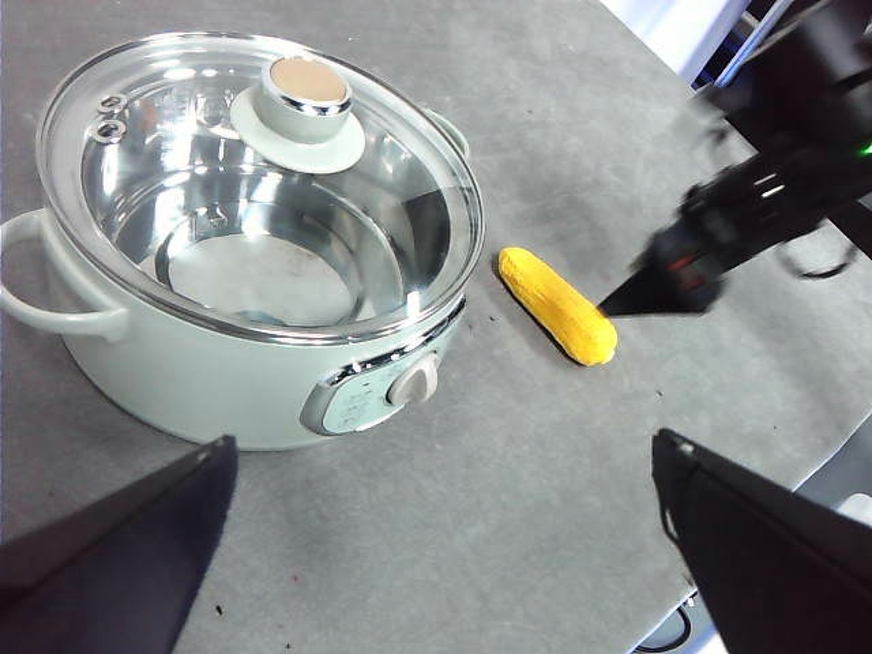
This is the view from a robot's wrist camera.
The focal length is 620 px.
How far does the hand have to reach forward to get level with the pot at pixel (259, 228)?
roughly 354 mm
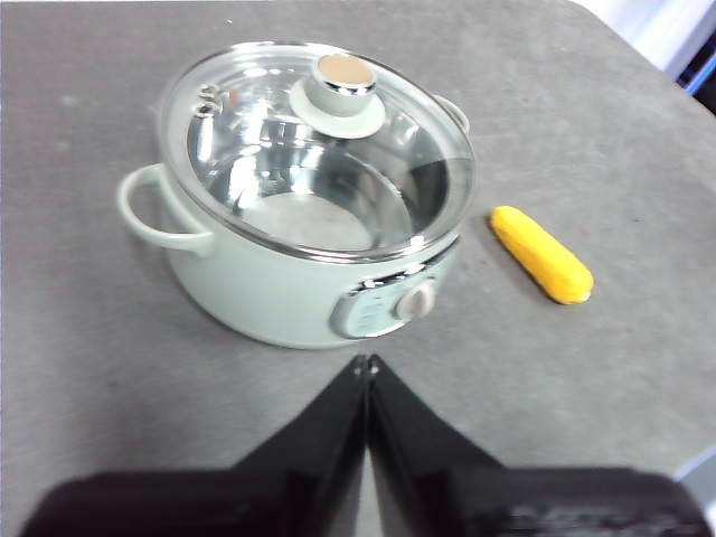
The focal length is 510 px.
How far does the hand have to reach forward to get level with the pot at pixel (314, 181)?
roughly 392 mm
